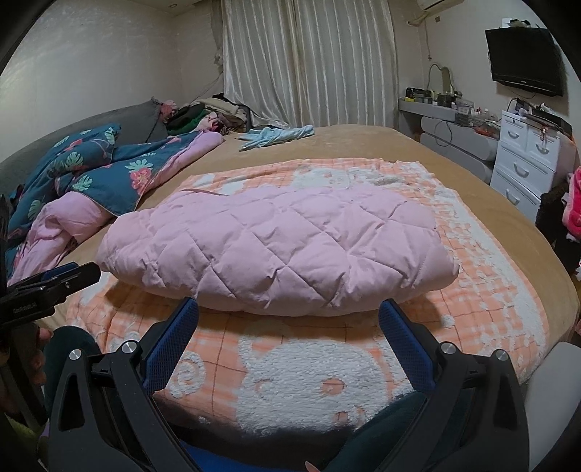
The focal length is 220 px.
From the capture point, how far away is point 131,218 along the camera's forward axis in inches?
14.00

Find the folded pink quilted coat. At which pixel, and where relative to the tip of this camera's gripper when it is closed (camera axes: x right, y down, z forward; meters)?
(276,251), offset (-0.016, -0.021, 0.146)

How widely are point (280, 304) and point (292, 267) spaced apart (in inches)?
1.80

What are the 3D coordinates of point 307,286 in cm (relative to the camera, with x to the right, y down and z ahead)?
(2.0, 5.4, 24.6)

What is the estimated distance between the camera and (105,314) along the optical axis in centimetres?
29.5

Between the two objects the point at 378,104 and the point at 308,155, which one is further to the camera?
the point at 378,104

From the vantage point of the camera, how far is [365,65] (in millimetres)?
2056

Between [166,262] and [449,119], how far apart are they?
2505 mm

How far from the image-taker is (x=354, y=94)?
2320 millimetres

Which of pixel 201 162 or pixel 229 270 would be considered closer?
pixel 229 270

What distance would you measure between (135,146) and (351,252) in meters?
1.35

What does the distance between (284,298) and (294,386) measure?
0.363ft

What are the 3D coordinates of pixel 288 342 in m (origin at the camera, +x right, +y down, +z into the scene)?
(0.000, 0.134, 0.264)

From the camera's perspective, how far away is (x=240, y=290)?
0.26 metres

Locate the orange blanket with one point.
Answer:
[490,291]

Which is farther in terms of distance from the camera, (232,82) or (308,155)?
(232,82)

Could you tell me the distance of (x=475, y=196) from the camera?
503 millimetres

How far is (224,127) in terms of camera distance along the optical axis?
2137 millimetres

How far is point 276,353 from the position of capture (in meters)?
0.26
